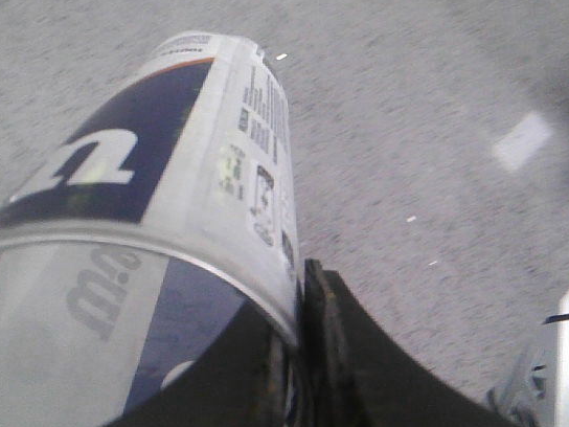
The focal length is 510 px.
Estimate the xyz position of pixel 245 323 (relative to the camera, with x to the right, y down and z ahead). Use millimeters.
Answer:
(-7, 20, 93)

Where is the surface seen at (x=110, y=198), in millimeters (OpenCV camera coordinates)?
(-30, -3, 91)

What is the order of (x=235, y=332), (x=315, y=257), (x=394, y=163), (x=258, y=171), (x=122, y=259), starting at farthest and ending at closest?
(x=394, y=163), (x=315, y=257), (x=122, y=259), (x=258, y=171), (x=235, y=332)

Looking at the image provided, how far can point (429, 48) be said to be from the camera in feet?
1.368

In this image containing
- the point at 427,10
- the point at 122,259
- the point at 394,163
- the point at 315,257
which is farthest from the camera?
the point at 427,10

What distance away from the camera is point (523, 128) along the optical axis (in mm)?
420

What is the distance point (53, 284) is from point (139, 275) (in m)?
0.024

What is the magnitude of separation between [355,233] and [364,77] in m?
0.125

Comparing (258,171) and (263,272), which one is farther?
(258,171)

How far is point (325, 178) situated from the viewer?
366 mm

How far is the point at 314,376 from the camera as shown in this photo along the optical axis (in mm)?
99

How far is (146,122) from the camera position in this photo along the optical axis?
118mm

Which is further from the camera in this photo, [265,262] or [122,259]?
[122,259]

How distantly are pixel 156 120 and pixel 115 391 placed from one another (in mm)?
72

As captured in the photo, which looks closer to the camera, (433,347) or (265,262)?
(265,262)

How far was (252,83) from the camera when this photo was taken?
161 mm

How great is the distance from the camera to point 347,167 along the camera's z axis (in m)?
0.372

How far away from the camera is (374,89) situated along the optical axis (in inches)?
15.52

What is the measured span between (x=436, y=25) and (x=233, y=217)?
0.386 meters

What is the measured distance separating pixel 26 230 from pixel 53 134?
0.880ft

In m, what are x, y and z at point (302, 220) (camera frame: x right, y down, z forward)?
(0.013, 0.005, 0.354)

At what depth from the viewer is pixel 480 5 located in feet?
1.452

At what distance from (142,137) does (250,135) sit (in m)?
0.030
